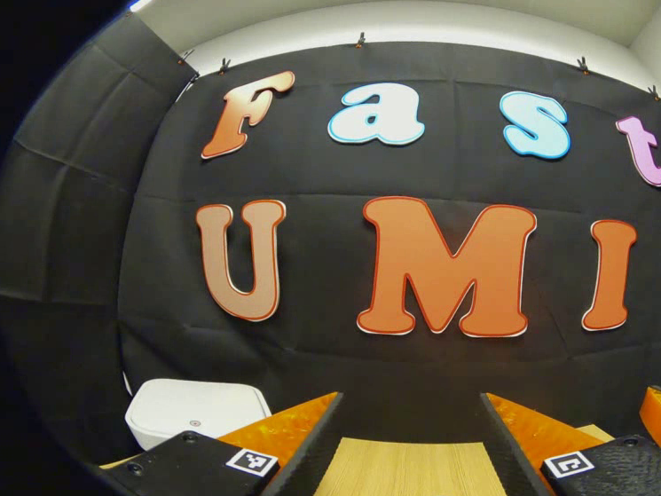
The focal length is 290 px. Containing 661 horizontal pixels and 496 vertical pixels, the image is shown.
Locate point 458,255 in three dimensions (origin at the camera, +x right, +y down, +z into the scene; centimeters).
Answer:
(25.6, 1.5, 53.0)

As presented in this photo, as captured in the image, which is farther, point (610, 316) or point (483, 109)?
point (483, 109)

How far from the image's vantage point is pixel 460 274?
528mm

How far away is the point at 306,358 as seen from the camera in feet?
2.114

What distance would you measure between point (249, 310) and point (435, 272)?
0.458 metres

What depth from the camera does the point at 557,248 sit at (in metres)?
0.457

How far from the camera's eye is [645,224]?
372 mm

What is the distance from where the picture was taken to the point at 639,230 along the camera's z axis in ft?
1.248

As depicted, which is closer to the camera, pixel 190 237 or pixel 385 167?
pixel 385 167

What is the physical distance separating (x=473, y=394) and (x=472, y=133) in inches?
28.03

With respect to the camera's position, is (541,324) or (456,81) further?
(456,81)

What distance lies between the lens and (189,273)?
76.7 centimetres

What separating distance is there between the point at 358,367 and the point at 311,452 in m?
0.562

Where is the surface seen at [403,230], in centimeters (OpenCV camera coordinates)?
(14.9, -4.2, 57.1)

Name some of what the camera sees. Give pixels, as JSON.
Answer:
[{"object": "white bin", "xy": [194, 412]}, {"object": "worktop", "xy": [384, 486]}]

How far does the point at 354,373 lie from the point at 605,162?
87.5 centimetres

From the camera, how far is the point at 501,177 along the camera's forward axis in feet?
1.744

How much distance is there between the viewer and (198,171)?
32.53 inches
